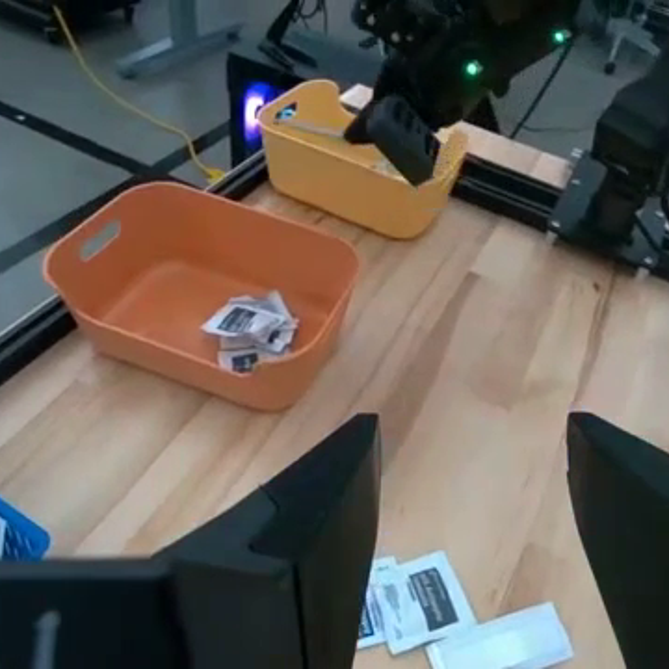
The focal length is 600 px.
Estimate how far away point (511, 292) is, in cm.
60.1
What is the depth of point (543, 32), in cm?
38.7
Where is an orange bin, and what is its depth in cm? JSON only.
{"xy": [177, 249], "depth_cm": 52.3}
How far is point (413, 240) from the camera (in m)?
0.630
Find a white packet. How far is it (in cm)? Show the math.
Pixel: (428, 614)
Edge pixels: (382, 615), (459, 587)
Apparent size = sqrt((459 - 382)**2 + (615 - 587)**2) = 82 px
True size ~ 5.2 cm
Depth = focal length * true size / apparent size = 600 * 5.2 / 82 = 38.0 cm
